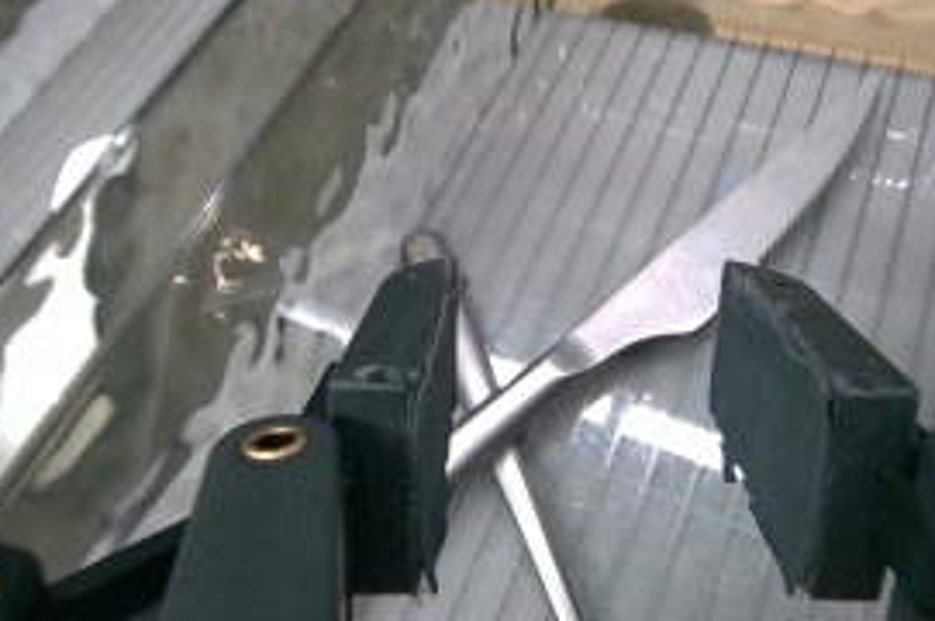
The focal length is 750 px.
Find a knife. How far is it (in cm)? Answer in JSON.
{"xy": [664, 305], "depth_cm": 19.8}
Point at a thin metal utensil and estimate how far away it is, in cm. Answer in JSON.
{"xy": [419, 236], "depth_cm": 22.4}
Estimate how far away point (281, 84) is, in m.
0.200
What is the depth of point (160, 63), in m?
0.289
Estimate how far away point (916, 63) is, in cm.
22.6
